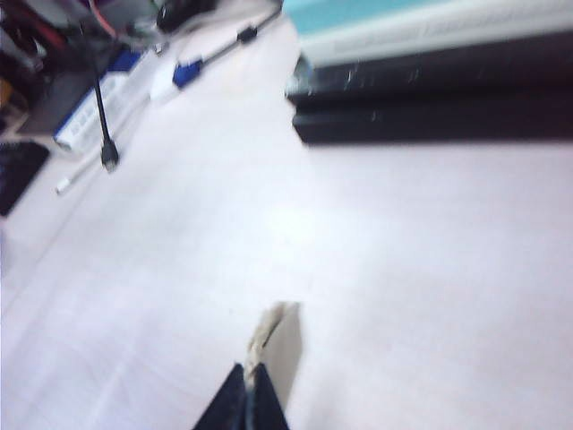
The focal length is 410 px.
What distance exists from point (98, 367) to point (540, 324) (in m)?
0.30

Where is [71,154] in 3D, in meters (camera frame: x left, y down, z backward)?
(0.315, -0.085, -0.586)

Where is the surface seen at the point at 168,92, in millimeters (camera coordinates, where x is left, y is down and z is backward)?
(156, -154, -520)

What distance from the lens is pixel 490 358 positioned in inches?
7.10

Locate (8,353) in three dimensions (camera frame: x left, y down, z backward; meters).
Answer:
(0.281, 0.139, -0.404)

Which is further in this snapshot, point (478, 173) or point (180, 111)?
point (180, 111)

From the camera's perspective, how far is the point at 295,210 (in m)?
0.30

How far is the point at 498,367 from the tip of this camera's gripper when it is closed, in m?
0.13

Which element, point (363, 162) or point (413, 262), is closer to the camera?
point (413, 262)

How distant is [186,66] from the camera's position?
51.5 centimetres

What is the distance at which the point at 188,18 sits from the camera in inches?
24.05

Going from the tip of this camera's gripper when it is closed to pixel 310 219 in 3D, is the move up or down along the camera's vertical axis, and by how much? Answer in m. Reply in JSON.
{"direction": "up", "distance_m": 0.033}

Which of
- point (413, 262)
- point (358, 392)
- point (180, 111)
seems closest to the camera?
point (358, 392)

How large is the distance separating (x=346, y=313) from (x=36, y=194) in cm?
55.4

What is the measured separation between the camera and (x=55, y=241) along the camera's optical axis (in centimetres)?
48.1

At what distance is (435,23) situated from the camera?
8.83 inches

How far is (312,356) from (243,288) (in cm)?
7.6

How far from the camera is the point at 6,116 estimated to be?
897 millimetres

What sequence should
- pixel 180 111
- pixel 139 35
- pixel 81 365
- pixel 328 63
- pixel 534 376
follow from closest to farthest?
pixel 534 376 < pixel 328 63 < pixel 81 365 < pixel 180 111 < pixel 139 35

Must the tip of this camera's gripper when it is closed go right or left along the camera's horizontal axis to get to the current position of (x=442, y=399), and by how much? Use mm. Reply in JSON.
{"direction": "right", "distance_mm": 76}

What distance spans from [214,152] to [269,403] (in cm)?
33.9

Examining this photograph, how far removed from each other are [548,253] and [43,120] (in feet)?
2.70

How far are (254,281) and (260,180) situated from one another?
9.3cm

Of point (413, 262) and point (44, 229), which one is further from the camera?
point (44, 229)

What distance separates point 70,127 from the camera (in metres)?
0.60

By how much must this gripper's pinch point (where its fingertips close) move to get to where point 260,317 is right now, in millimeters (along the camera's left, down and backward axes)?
(11, 29, -164)

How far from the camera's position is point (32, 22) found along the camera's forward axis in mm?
711
